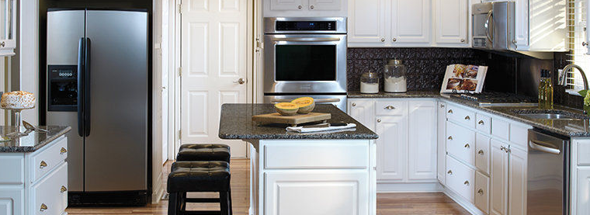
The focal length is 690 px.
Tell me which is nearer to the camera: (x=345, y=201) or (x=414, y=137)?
(x=345, y=201)

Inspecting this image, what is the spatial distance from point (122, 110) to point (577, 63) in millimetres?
3299

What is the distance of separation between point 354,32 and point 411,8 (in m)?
0.54

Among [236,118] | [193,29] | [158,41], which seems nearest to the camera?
[236,118]

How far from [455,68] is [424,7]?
612mm

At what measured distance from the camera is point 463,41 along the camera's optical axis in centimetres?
589

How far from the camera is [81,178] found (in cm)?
524

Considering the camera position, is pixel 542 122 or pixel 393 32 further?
pixel 393 32

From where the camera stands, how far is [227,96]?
24.3 ft

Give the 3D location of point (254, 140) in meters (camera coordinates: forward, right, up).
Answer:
(3.46, -0.21, -0.17)

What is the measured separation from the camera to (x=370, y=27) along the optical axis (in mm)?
5872

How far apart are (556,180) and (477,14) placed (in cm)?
210

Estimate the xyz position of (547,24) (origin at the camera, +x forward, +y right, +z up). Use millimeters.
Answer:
(4594, 1688, 555)

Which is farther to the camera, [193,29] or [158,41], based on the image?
[193,29]

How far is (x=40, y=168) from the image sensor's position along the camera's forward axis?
328cm

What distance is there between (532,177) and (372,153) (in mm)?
1090

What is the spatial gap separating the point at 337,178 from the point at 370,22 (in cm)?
274

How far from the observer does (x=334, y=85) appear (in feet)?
18.8

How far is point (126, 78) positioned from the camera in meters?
5.19

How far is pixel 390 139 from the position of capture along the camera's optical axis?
18.9ft

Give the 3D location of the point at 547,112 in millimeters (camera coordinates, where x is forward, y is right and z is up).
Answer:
(4504, 1653, -35)

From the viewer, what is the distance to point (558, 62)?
492cm

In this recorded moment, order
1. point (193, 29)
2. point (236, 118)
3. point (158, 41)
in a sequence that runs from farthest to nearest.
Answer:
point (193, 29) → point (158, 41) → point (236, 118)
